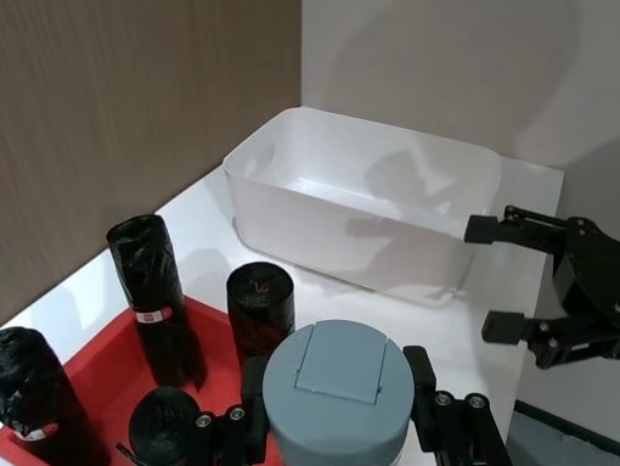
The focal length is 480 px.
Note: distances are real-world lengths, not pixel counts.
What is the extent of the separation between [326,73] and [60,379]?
28.23 inches

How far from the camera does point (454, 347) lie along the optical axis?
1.612 ft

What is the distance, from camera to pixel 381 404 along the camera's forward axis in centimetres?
16.0

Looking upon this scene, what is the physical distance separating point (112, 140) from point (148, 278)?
0.261 meters

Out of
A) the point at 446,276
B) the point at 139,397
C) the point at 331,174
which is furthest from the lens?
the point at 331,174

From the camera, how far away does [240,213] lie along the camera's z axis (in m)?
0.573

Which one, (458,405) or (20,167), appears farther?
(20,167)

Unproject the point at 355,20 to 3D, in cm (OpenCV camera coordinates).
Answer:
(7.8, -36.5, 80.3)

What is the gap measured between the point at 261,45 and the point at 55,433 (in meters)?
0.627

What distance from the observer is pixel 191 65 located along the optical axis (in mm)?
639

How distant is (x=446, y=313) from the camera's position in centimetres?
52.6

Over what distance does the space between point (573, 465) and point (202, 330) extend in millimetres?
957

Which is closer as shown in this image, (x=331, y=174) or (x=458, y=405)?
(x=458, y=405)

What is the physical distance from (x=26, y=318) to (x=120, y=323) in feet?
0.568

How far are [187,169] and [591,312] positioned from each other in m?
0.581

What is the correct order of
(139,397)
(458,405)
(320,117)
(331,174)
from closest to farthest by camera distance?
(458,405) < (139,397) < (320,117) < (331,174)

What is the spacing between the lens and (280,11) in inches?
30.72

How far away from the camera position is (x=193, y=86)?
2.162 ft

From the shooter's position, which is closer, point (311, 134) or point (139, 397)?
point (139, 397)

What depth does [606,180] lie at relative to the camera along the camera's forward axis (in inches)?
29.72

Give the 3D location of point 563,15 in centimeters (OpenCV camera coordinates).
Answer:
(36.0, -30.9, 65.7)

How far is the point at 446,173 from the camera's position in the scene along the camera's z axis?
62.3 centimetres

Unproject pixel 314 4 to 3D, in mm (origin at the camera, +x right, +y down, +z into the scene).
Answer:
(8, -401, 821)
